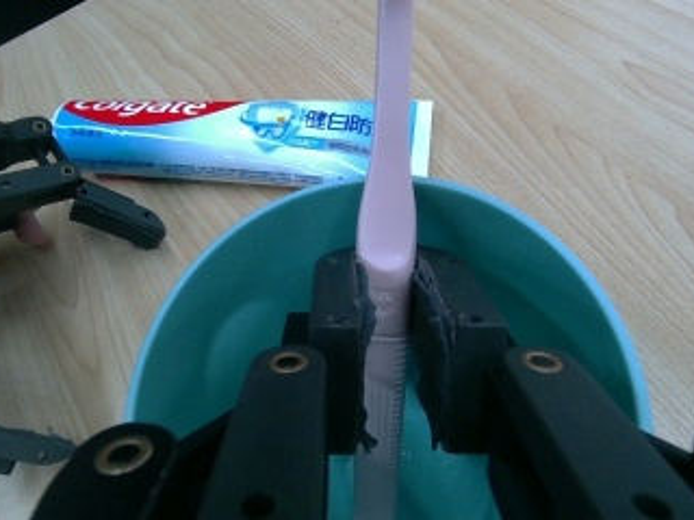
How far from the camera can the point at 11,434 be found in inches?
6.27

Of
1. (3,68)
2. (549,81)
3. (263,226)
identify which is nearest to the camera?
(263,226)

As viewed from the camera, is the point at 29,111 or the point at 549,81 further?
the point at 29,111

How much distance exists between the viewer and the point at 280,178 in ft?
0.727

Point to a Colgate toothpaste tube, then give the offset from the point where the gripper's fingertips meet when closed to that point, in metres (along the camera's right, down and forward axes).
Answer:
[243,139], offset (-0.056, -0.065, 0.106)

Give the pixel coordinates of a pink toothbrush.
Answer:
[387, 163]

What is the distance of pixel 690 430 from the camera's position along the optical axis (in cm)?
15.4

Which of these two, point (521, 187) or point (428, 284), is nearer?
point (428, 284)

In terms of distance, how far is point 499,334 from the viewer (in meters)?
0.076

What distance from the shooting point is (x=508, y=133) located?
0.223 metres

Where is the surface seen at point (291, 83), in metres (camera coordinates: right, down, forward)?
(-0.032, -0.102, 0.270)

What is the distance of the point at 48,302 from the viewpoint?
226 millimetres

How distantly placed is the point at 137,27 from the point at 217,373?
12.63 inches

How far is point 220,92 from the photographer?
0.279m

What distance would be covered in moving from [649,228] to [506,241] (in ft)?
0.427

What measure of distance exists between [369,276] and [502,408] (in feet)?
0.115

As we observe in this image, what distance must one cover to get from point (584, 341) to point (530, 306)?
0.096 feet

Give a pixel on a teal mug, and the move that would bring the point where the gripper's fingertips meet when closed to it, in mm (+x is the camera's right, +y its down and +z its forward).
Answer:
(547, 269), offset (34, -6, -15)

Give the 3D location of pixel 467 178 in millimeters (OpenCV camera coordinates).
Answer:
(55, -37, 215)

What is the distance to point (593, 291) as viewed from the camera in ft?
0.283
